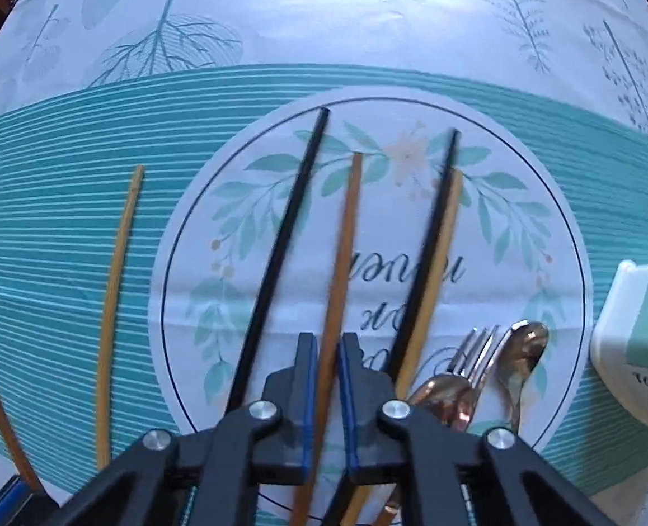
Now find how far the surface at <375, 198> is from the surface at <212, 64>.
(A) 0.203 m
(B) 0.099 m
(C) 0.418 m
(B) 0.099 m
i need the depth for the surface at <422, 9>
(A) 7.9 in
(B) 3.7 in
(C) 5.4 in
(C) 5.4 in
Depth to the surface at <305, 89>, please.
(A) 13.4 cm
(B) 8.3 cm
(A) 13.4 cm
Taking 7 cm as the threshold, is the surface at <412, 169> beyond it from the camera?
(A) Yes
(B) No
(A) Yes
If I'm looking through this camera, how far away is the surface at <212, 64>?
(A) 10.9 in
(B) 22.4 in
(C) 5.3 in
(C) 5.3 in
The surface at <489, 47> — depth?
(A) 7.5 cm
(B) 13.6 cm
(B) 13.6 cm
